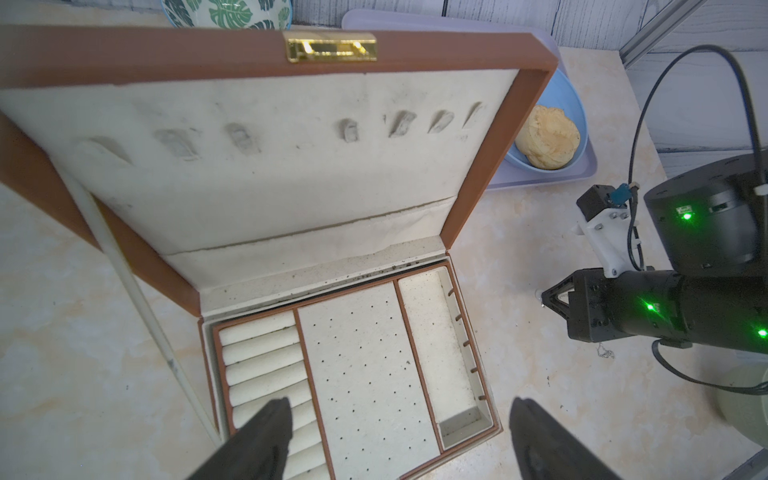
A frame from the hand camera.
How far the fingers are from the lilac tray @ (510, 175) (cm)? 37.5 centimeters
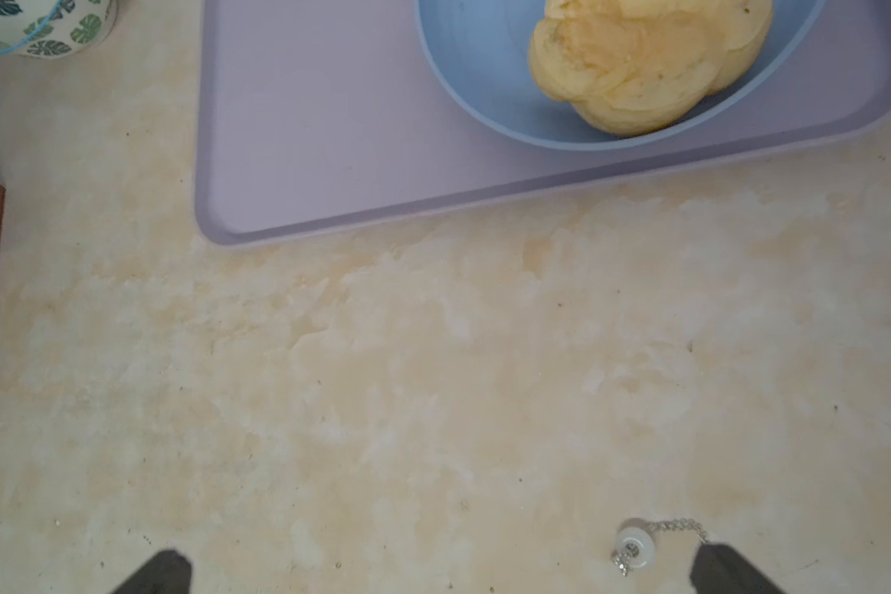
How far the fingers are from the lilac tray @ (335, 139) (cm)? 26.0 centimeters
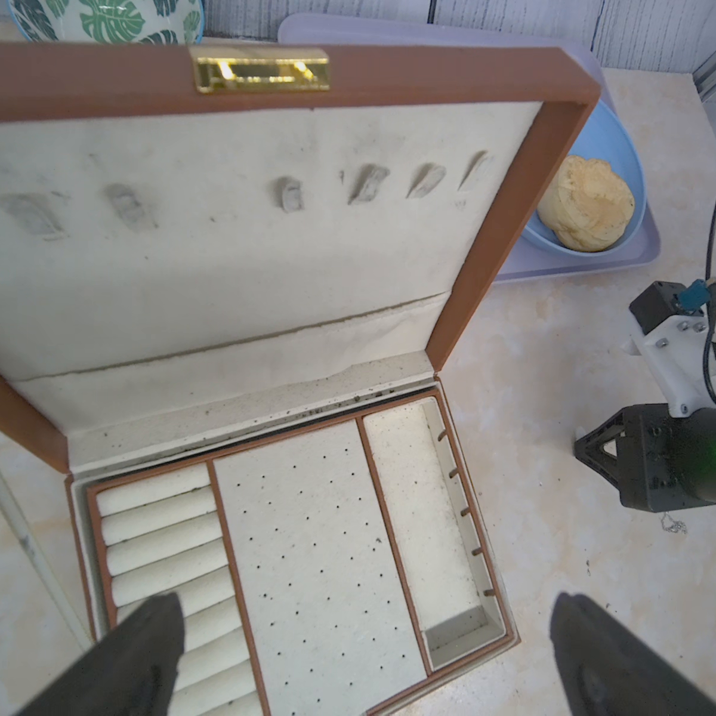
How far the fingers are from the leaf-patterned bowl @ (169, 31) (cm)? 42.3 centimeters
